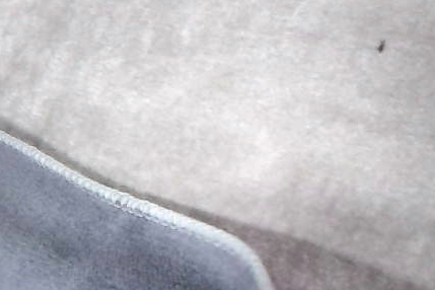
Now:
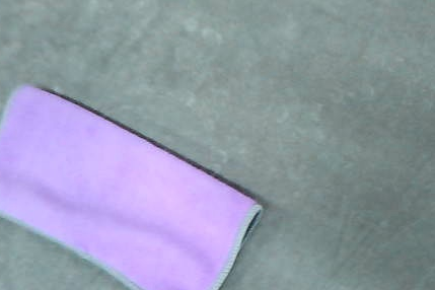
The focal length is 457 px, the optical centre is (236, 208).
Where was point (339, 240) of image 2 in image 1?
out of view
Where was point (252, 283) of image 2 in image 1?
out of view
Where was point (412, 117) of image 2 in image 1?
out of view
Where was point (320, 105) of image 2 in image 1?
out of view
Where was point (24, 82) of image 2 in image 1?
out of view
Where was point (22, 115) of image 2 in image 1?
out of view
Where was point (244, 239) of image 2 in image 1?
out of view
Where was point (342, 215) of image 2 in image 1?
out of view
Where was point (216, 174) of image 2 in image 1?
out of view
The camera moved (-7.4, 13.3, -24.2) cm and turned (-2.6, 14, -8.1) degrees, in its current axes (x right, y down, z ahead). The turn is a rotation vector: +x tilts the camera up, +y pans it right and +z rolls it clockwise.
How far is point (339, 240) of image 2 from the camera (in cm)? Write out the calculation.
In image 1: out of view, so can't triangulate
Depth ≈ 34.8 cm
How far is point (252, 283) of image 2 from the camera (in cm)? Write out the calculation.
In image 1: out of view, so can't triangulate
Depth ≈ 35.2 cm
